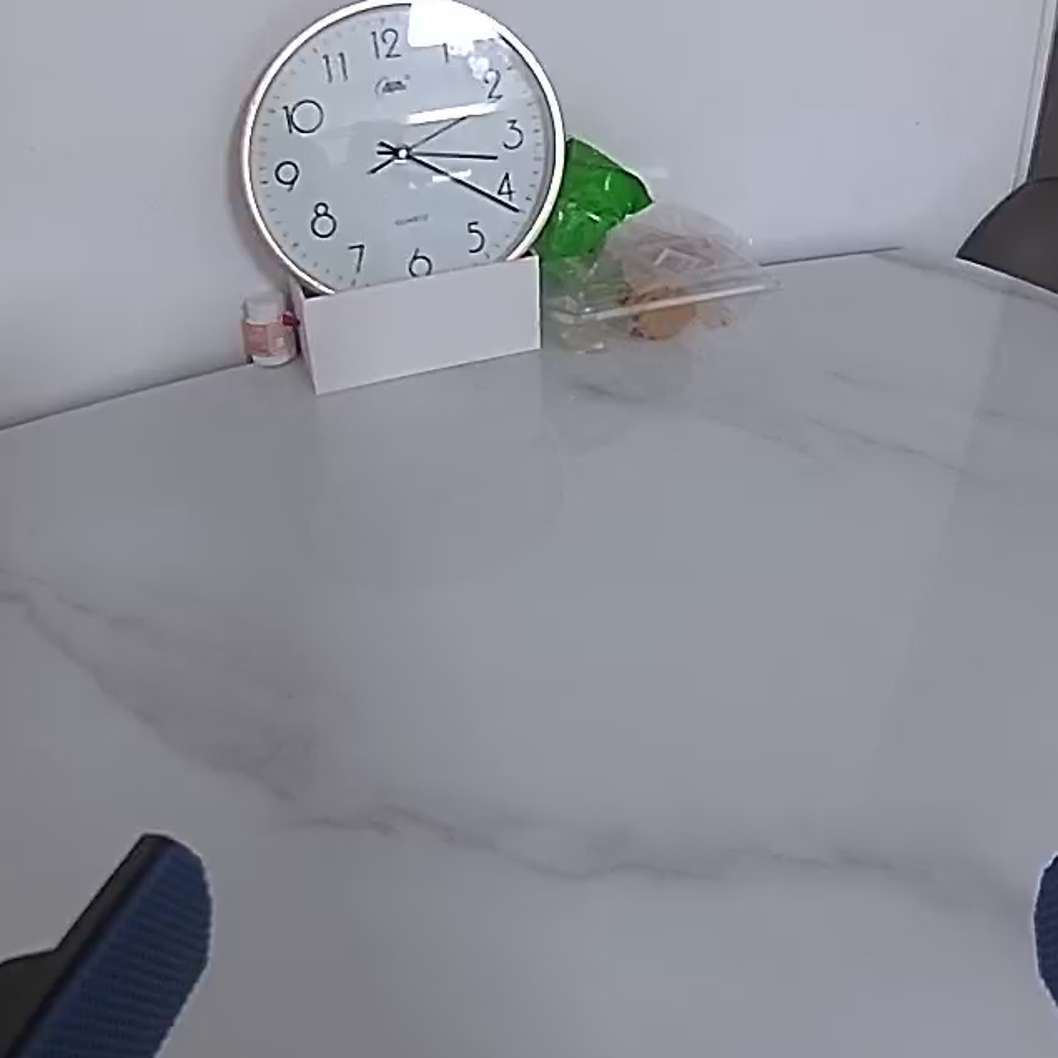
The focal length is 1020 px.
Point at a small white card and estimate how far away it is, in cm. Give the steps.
Location: (420, 335)
Endpoints: (303, 349), (539, 300)
Apparent span = sqrt((539 - 303)^2 + (349 - 300)^2) = 241 px
True span ≈ 19.7 cm
Depth = focal length * true span / apparent span = 1020 * 19.7 / 241 = 83.4 cm
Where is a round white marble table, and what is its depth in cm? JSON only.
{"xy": [641, 662], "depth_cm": 57.7}
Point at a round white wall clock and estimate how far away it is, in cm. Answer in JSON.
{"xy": [400, 147], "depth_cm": 73.9}
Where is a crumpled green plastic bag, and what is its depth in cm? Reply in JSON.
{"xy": [594, 205], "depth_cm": 82.4}
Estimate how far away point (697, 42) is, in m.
0.787
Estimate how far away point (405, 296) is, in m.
0.775
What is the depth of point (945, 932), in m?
0.445
